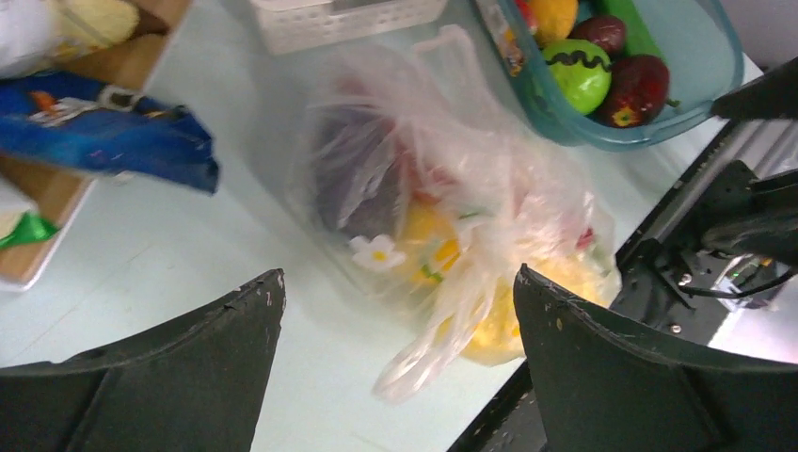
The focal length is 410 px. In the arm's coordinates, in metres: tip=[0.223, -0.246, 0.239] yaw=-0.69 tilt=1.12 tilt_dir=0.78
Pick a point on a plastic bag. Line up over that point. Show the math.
Plastic bag: at (441, 198)
Spot straight below the gripper: (348, 305)
Gap right in the picture ≈ 0.054 m
Gap up in the picture ≈ 0.069 m
Picture right, in the arm's axes = (cos(yaw), sin(yaw)) = (cos(-0.69), sin(-0.69)) = (0.771, -0.637)
Picture up, in the arm's axes = (-sin(yaw), cos(yaw)) = (0.637, 0.771)
Move = gap right * picture right + gap up * picture up = 0.054 * (0.771, -0.637) + 0.069 * (0.637, 0.771) = (0.086, 0.019) m
New position = tip + move = (0.223, -0.246) + (0.086, 0.019) = (0.309, -0.227) m
Length of the move = sqrt(0.086^2 + 0.019^2) = 0.088 m
Lined up already (within 0.02 m)? 0.088 >= 0.02, so no
